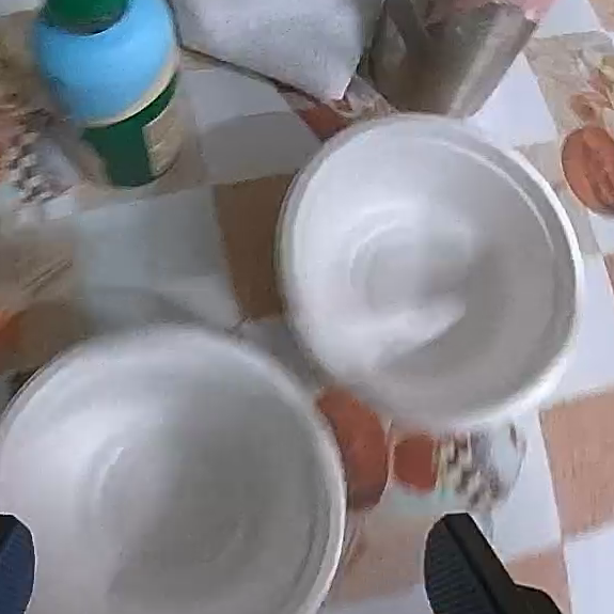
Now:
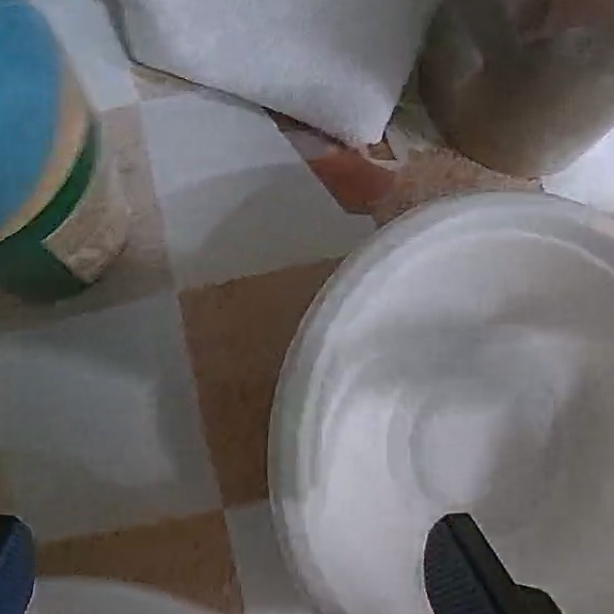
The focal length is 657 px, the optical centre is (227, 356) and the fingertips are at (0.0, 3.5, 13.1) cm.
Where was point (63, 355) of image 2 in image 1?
[135, 223]
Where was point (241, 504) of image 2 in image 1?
[253, 319]
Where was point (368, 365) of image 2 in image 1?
[332, 225]
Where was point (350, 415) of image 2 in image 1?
[325, 259]
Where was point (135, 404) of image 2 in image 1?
[182, 255]
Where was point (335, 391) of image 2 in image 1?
[312, 242]
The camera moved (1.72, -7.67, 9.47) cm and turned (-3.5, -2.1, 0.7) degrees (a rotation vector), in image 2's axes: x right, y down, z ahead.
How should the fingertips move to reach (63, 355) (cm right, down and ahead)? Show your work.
In image 1: (135, 223)
Lens distortion: small
Corrected for the turn = (135, 223) rotated by (3.5, 2.1, -0.7) degrees = (156, 182)
Parallax in y = 182 - 355 = -173 px
Pixels from centre = 182 - 356 = -174 px
Depth = (focal length × move down - pixels from centre × move ahead) / parallax = (657 × (-7.67) - (-174) × 9.47) / (-173) = (-5039.19 - (-1647.78)) / (-173) = -3391.41 / (-173) = 19.6 cm
Right of the camera = (x - centre x) × depth / focal length = (63 - 227) × 19.6 / 657 = -4.9 cm
Down from the camera = (y - centre y) × depth / focal length = (355 - 356) × 19.6 / 657 = 0.0 cm
From the fingertips = (right, down, depth) - fingertips = (-4.9, 0.0, 19.6) - (0.0, 3.5, 13.1) = (-4.9, -3.5, 6.5) cm
Between the fingers? no
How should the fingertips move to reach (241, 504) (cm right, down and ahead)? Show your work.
In image 1: (253, 319)
Lens distortion: small
Corrected for the turn = (253, 319) rotated by (3.5, 2.1, -0.7) degrees = (277, 278)
Parallax in y = 278 - 504 = -226 px
Pixels from centre = 278 - 356 = -78 px
Depth = (focal length × move down - pixels from centre × move ahead) / parallax = (657 × (-7.67) - (-78) × 9.47) / (-226) = (-5039.19 - (-738.66)) / (-226) = -4300.53 / (-226) = 19.0 cm
Right of the camera = (x - centre x) × depth / focal length = (241 - 227) × 19.0 / 657 = 0.4 cm
Down from the camera = (y - centre y) × depth / focal length = (504 - 356) × 19.0 / 657 = 4.3 cm
From the fingertips = (right, down, depth) - fingertips = (0.4, 4.3, 19.0) - (0.0, 3.5, 13.1) = (0.4, 0.8, 5.9) cm
Between the fingers? no
